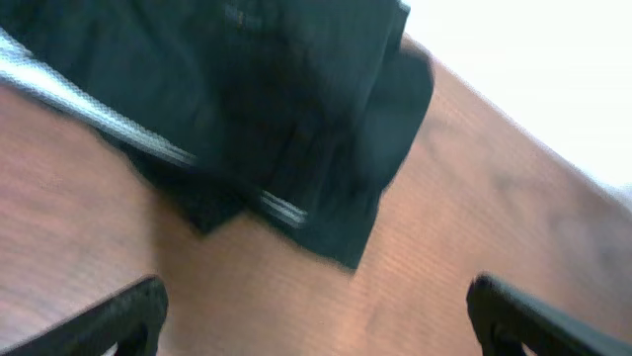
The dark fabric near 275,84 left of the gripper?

yes

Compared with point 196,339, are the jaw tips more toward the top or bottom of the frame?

top

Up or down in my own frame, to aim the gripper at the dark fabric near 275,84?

up

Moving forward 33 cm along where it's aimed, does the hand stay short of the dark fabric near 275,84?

no

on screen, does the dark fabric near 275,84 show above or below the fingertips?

above

